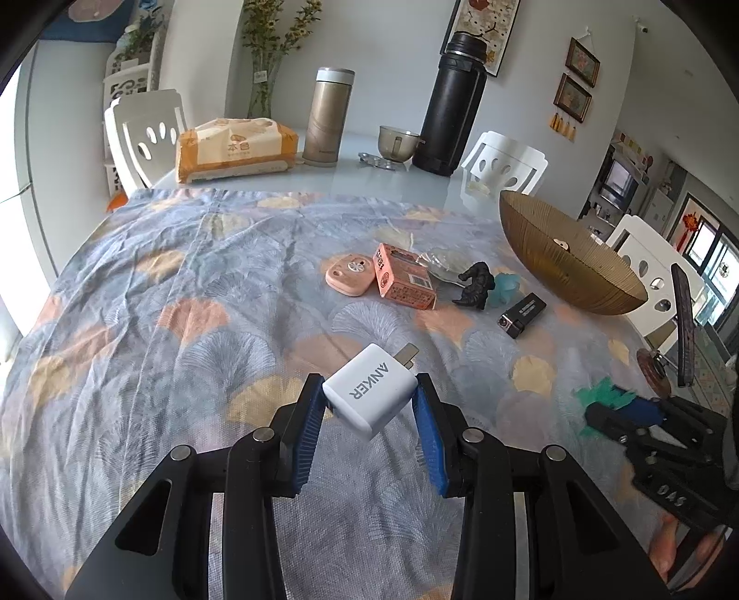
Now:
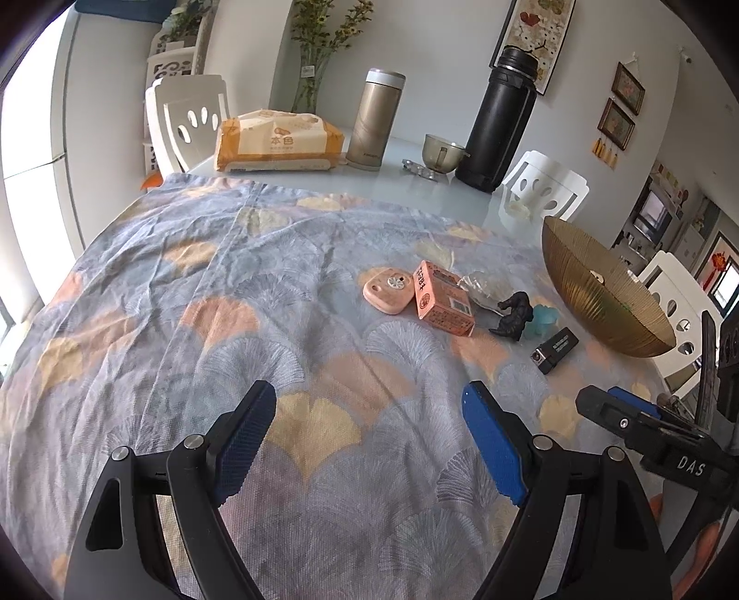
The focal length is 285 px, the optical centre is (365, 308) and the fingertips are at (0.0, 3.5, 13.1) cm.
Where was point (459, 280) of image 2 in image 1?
[417, 257]
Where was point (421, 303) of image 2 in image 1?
[381, 282]
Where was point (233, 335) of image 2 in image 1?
[207, 331]
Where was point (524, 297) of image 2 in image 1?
[483, 266]
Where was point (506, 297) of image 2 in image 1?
[466, 268]
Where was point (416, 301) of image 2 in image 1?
[377, 282]
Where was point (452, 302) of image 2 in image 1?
[411, 277]
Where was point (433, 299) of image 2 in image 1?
[392, 277]
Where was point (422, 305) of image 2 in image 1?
[383, 283]
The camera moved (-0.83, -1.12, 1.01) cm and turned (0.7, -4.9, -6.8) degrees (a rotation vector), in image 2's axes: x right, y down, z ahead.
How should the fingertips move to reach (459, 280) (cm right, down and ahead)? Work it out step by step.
Same point in image 1: (417, 257)
Lens distortion: too large to triangulate
Depth ≈ 23.6 cm
Right of the camera ≈ 8.1 cm
Down from the camera ≈ -2.4 cm
From the fingertips = (right, down, depth) - fingertips = (8.1, -2.4, 23.6) - (0.0, 3.5, 13.1) = (8.1, -5.9, 10.5) cm
If I closed now, would that point be between the fingertips? no
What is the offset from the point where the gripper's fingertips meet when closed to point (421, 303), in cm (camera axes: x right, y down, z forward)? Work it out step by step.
Same point in image 1: (381, 282)
Lens distortion: small
With the camera's turn undone = (381, 282) rotated by (-0.7, 4.9, 6.8) degrees = (408, 289)
Parallax in y = 289 - 303 = -14 px
Pixels from centre = 289 - 308 = -19 px
Depth = (focal length · move down - pixels from centre · move ahead) / parallax = (285 · (-1.12) - (-19) · 1.01) / (-14) = (-319.2 - (-19.19)) / (-14) = -300.01 / (-14) = 21.4 cm
Right of the camera = (x - centre x) · depth / focal length = (421 - 365) · 21.4 / 285 = 4.2 cm
Down from the camera = (y - centre y) · depth / focal length = (303 - 308) · 21.4 / 285 = -0.4 cm
From the fingertips = (right, down, depth) - fingertips = (4.2, -0.4, 21.4) - (0.0, 3.5, 13.1) = (4.2, -3.9, 8.3) cm
If I closed now, would that point be between the fingertips? no
